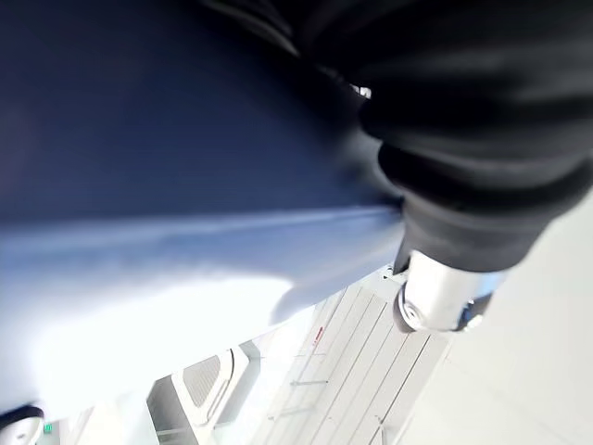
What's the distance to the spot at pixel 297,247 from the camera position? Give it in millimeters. I'd estimate 77 millimeters.
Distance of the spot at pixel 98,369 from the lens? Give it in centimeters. Looks like 8.0 centimeters.
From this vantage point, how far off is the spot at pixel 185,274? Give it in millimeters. Around 66 millimeters.
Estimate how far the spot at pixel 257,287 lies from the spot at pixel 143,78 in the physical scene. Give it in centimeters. Looks like 5.8 centimeters.
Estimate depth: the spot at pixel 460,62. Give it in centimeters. I'd say 4.8 centimeters.
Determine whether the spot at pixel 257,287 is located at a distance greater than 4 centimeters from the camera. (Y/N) Y
